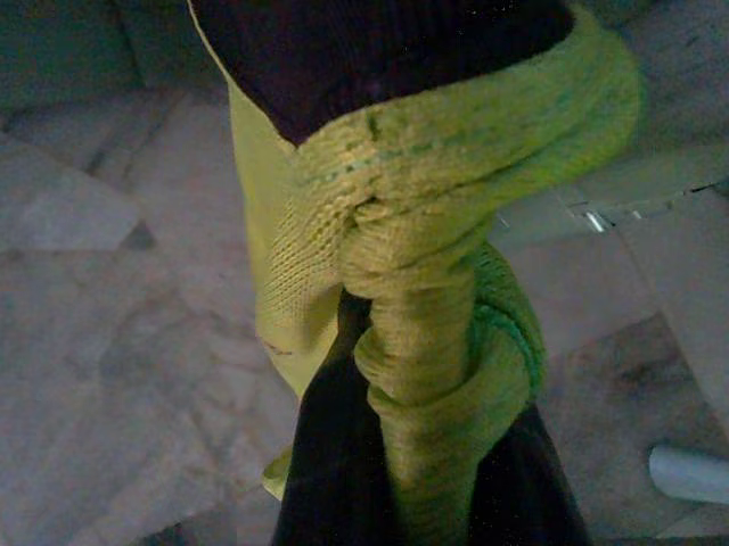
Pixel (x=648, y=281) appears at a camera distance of 34.1 in.
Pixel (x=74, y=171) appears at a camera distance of 28.3 in.
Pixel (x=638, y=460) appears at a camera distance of 29.0 in.
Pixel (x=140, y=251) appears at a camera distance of 27.4 in.
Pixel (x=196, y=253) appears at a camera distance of 28.0 in.
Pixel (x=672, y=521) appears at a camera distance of 28.5 in.
